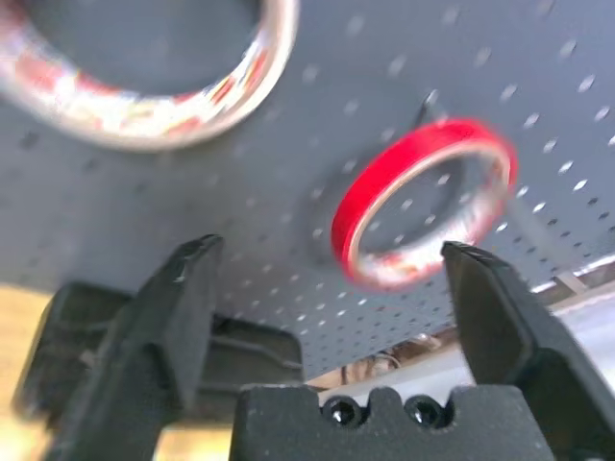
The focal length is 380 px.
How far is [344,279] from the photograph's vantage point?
0.940 feet

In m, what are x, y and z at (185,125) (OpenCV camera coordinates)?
(-0.048, -0.043, 0.157)

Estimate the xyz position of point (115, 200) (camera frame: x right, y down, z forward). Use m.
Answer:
(-0.098, -0.015, 0.201)

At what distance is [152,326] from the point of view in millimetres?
81

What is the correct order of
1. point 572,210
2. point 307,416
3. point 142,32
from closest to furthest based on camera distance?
point 307,416 → point 142,32 → point 572,210

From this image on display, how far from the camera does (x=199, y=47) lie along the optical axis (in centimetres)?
14.3

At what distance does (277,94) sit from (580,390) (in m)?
0.14

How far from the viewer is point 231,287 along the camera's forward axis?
0.913 ft

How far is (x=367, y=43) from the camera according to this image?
15.3cm

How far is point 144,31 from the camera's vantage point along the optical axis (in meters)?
0.13

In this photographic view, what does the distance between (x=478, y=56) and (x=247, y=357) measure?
0.25 meters

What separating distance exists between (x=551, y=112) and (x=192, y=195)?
0.19 meters

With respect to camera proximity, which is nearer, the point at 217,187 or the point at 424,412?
the point at 424,412

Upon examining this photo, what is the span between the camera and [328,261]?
26.7cm

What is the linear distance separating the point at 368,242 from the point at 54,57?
19.1 cm

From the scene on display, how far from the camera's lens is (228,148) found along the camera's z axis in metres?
0.18

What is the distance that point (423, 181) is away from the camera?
0.717 ft

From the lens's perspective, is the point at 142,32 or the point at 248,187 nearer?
the point at 142,32

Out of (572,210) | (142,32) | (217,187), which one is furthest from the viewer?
(572,210)

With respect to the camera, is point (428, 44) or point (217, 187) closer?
point (428, 44)

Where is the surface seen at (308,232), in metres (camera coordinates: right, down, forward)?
(0.005, 0.003, 0.240)

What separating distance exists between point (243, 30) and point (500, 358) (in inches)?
5.30

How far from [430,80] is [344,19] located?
0.05 m
